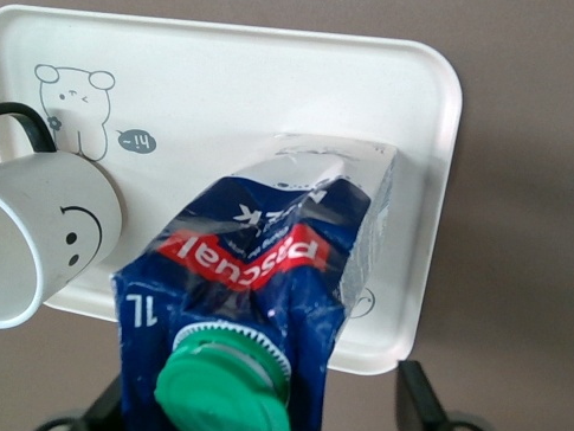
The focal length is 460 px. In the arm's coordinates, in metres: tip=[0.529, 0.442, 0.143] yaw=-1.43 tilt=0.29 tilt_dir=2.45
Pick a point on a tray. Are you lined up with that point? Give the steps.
Tray: pixel (174, 100)
Spot straight below the gripper: (339, 233)
Error right in the picture ≈ -0.107 m
Error up in the picture ≈ 0.085 m
Picture right, in the arm's axes = (cos(yaw), sin(yaw)) = (cos(-1.43), sin(-1.43)) = (0.140, -0.990)
Picture up, in the arm's axes = (-sin(yaw), cos(yaw)) = (0.990, 0.140)
Move = error right · picture right + error up · picture up = -0.107 · (0.140, -0.990) + 0.085 · (0.990, 0.140) = (0.069, 0.118) m
Goal = tip + move = (0.529, 0.442) + (0.069, 0.118) = (0.598, 0.560) m
Length of the move = √(0.069² + 0.118²) = 0.137 m
Lined up (within 0.02 m)? 0.137 ≥ 0.02, so no
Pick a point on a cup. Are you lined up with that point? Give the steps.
Cup: pixel (12, 245)
Spot straight below the gripper: (339, 233)
Error right in the picture ≈ -0.212 m
Error up in the picture ≈ -0.006 m
Picture right, in the arm's axes = (cos(yaw), sin(yaw)) = (cos(-1.43), sin(-1.43)) = (0.140, -0.990)
Picture up, in the arm's axes = (-sin(yaw), cos(yaw)) = (0.990, 0.140)
Move = error right · picture right + error up · picture up = -0.212 · (0.140, -0.990) + (-0.006) · (0.990, 0.140) = (-0.036, 0.209) m
Goal = tip + move = (0.529, 0.442) + (-0.036, 0.209) = (0.493, 0.651) m
Length of the move = √((-0.036)² + 0.209²) = 0.212 m
Lined up (within 0.02 m)? 0.212 ≥ 0.02, so no
